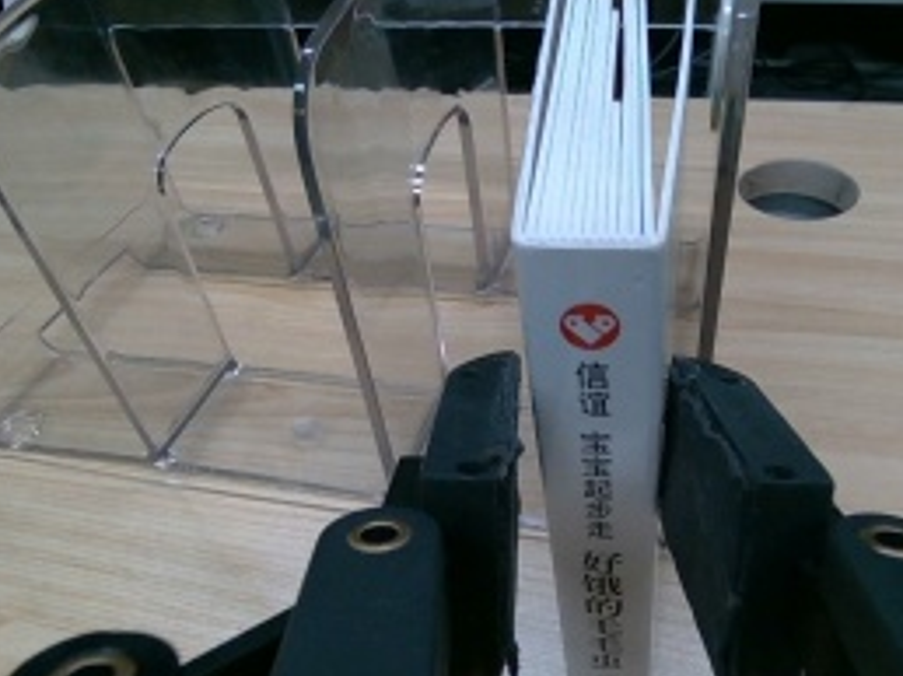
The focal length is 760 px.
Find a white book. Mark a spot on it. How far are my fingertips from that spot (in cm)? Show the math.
Where the fingertips would meet: at (591, 439), depth ≈ 11.2 cm
White book: at (607, 537), depth ≈ 10.8 cm
Forward = object depth − fingertip depth = 10.8 − 11.2 = -0.4 cm
Right of the fingertips ≈ 0.2 cm
Down from the fingertips ≈ 1.4 cm
Straight-line distance = √(forward² + right² + down²) = √((-0.4)² + 0.2² + 1.4²) = 1.5 cm
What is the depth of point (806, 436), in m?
0.23
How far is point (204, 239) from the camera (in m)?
0.33
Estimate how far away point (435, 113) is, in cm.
21.3
